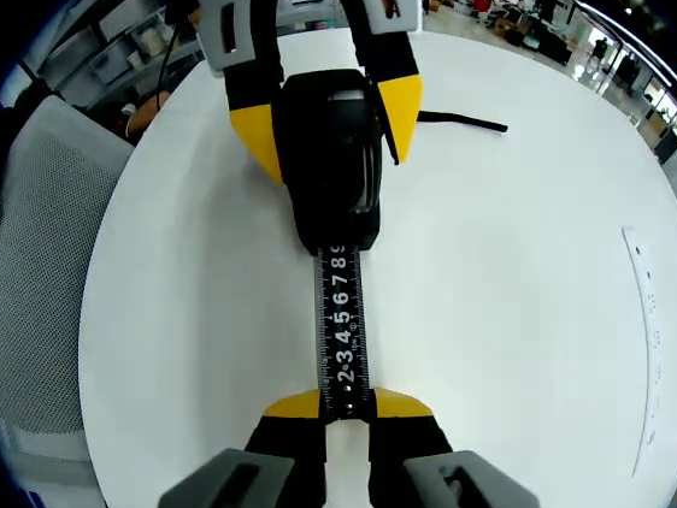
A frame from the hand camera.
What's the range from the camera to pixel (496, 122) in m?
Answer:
0.193 metres.
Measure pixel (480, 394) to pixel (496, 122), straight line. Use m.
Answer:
0.242 metres.
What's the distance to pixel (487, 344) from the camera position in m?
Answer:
0.119 metres.
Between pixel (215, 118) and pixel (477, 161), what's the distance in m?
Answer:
0.262 metres.
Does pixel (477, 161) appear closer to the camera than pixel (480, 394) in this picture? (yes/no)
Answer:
No.
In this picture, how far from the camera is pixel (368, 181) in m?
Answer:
0.102 metres.
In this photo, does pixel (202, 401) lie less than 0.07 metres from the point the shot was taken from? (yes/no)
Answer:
No.
